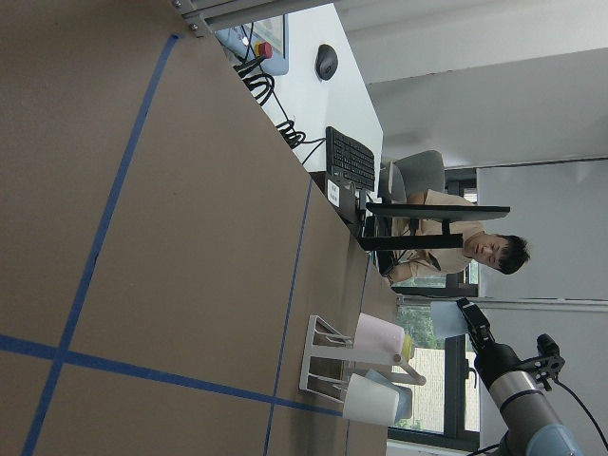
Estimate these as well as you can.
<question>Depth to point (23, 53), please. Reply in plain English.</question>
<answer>The estimated depth of point (23, 53) from the camera is 0.330 metres.</answer>
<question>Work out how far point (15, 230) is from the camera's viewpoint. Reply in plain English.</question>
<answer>From where the picture was taken, point (15, 230) is about 0.323 metres away.</answer>
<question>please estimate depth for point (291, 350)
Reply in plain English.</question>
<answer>Point (291, 350) sits 0.737 metres from the camera.</answer>
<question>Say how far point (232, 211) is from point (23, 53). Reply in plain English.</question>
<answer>As the crow flies, point (232, 211) to point (23, 53) is 0.300 metres.</answer>
